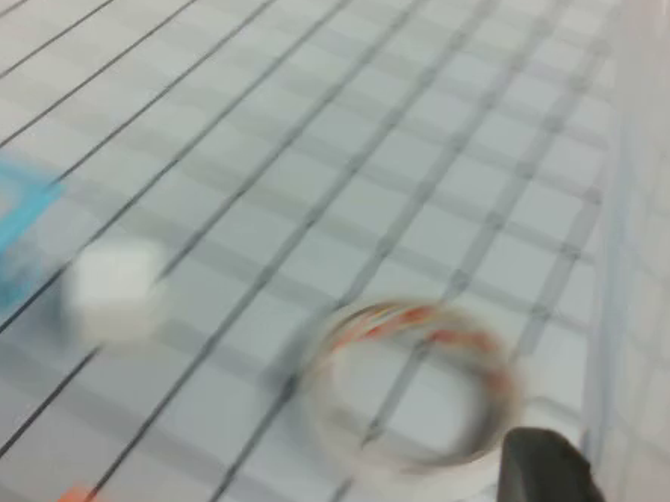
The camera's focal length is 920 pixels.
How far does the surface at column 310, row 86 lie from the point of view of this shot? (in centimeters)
56.6

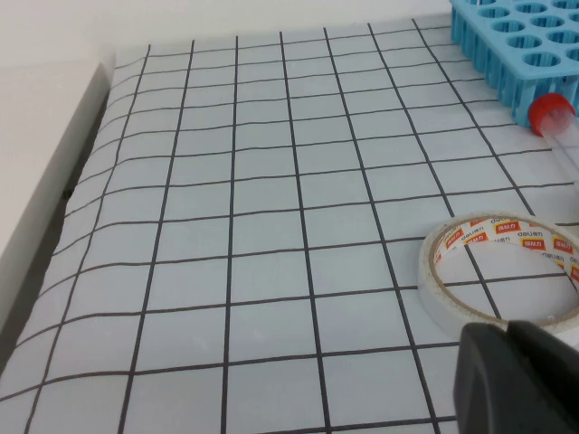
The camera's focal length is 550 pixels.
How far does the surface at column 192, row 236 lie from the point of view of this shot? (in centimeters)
36.2

